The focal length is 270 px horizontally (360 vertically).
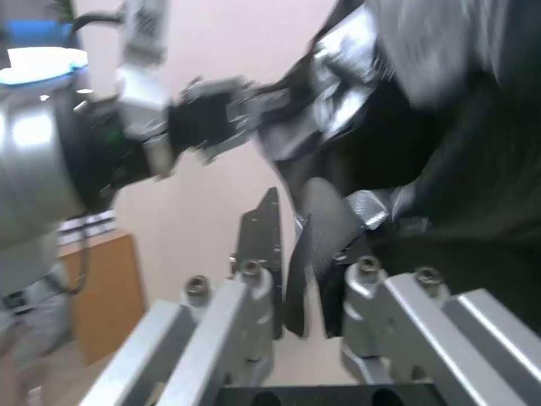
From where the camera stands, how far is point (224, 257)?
753mm

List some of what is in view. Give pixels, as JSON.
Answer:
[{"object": "bag", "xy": [316, 225]}]
